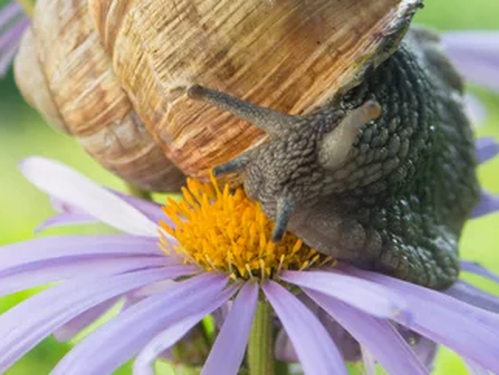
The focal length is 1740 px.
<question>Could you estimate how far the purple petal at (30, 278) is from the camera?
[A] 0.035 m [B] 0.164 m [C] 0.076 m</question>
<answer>B</answer>
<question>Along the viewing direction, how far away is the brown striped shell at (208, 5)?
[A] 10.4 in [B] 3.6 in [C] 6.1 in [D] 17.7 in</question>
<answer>C</answer>
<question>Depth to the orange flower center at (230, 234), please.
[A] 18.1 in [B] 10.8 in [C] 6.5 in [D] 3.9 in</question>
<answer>C</answer>
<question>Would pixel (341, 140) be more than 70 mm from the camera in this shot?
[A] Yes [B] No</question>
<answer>A</answer>
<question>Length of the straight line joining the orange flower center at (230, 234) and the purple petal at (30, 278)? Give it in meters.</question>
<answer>0.020 m</answer>
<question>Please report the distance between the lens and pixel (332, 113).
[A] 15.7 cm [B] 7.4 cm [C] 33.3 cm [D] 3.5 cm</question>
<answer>A</answer>
